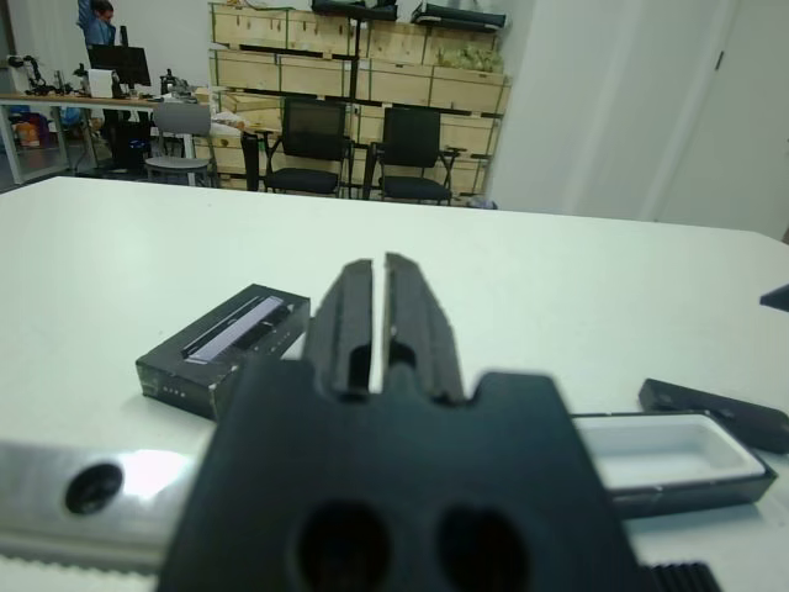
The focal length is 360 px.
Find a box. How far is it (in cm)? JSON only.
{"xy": [188, 373], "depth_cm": 19.9}
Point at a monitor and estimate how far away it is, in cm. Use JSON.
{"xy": [127, 61], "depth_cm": 255.8}
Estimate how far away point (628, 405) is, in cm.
24.4
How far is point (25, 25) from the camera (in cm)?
272.8
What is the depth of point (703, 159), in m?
1.632
